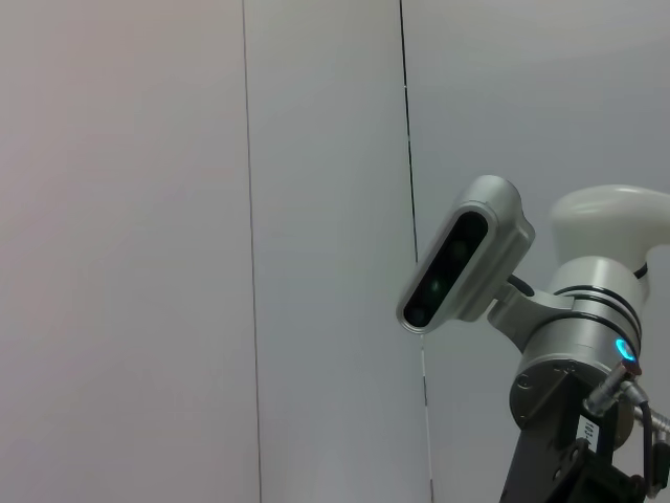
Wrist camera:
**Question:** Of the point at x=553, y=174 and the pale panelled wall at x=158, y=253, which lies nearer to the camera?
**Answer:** The pale panelled wall at x=158, y=253

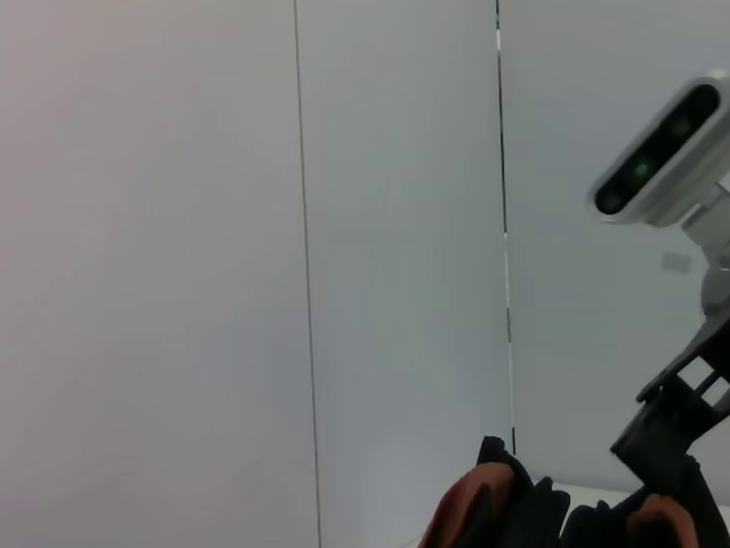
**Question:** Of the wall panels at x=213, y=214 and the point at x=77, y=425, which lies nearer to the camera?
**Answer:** The point at x=77, y=425

